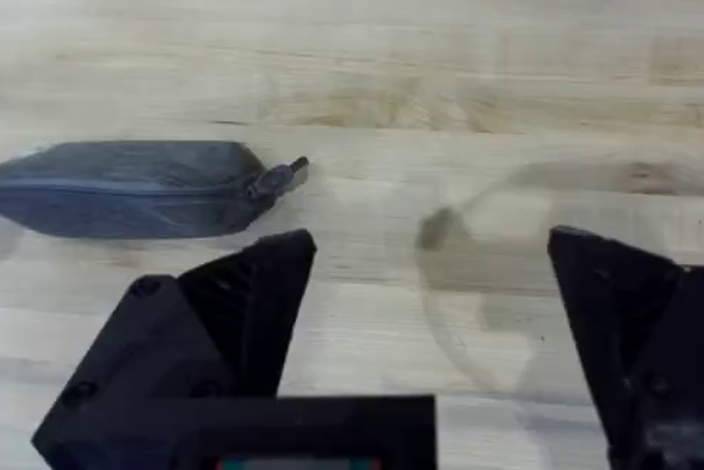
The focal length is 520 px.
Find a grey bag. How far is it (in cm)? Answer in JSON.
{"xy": [99, 189], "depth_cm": 37.4}
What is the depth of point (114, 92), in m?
0.477
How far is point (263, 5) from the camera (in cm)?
46.6
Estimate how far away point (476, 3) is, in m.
0.447
